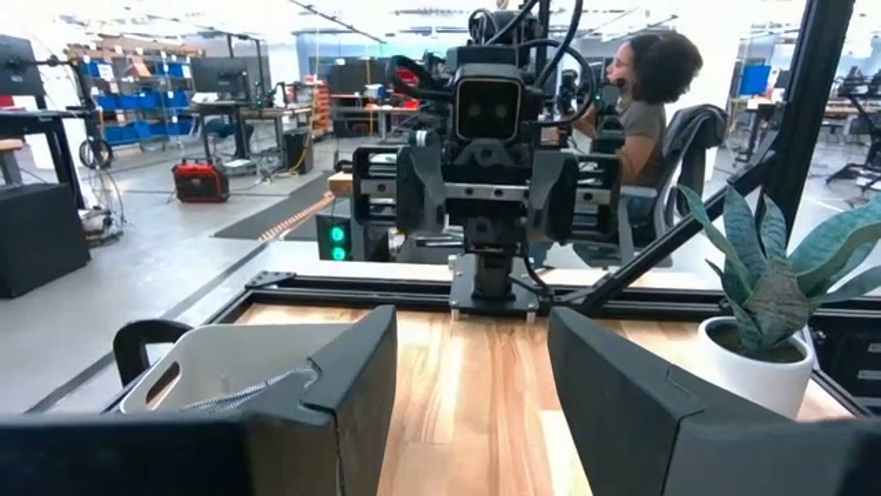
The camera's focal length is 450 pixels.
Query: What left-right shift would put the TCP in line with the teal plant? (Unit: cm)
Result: 28.4 centimetres right
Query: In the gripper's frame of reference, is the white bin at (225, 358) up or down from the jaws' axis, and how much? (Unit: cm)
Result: 19.5 centimetres down
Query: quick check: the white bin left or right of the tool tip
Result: left
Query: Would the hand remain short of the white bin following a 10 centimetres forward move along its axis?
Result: yep
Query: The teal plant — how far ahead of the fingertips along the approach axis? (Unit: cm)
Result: around 26.0 centimetres
